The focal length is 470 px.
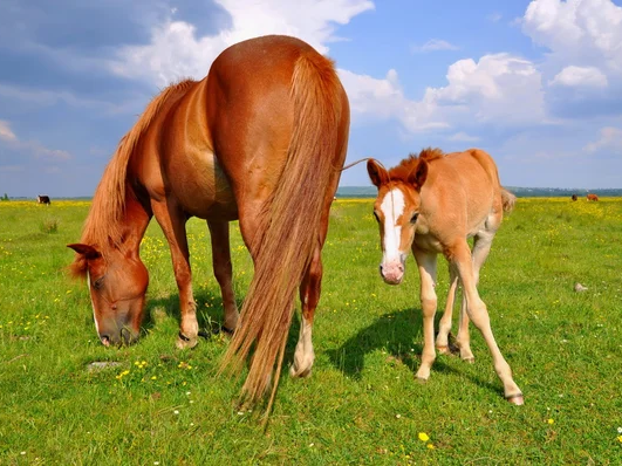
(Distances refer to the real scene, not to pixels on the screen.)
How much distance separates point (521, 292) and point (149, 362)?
18.8 ft

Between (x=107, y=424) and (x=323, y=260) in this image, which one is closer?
(x=107, y=424)

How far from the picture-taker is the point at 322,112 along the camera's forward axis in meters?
3.46

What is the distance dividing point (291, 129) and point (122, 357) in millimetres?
3103

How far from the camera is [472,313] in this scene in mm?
4085

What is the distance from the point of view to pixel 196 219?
23284 millimetres

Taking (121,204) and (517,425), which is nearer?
(517,425)

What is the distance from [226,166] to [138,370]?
2.14m

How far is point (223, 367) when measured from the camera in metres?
3.35

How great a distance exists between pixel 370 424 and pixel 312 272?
4.10 ft

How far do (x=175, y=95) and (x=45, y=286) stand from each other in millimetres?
4662

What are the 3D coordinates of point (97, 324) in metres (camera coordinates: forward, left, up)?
(5.21, 2.34, -1.01)

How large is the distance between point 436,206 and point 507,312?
9.76 feet

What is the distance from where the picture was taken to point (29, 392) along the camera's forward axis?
4000 millimetres

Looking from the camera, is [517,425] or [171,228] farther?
[171,228]

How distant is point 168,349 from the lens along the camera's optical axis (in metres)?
5.06

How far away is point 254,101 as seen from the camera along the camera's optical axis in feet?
11.5

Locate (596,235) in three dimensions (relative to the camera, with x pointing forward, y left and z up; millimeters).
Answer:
(14202, -8832, -89)

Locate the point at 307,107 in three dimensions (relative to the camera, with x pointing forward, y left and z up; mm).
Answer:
(3424, 25, 922)

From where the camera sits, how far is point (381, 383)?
419 cm

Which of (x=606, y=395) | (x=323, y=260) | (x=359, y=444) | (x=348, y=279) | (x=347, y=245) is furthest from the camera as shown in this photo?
(x=347, y=245)

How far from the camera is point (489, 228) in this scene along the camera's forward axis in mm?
5642

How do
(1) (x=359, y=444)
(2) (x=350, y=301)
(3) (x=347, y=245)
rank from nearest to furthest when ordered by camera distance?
(1) (x=359, y=444)
(2) (x=350, y=301)
(3) (x=347, y=245)
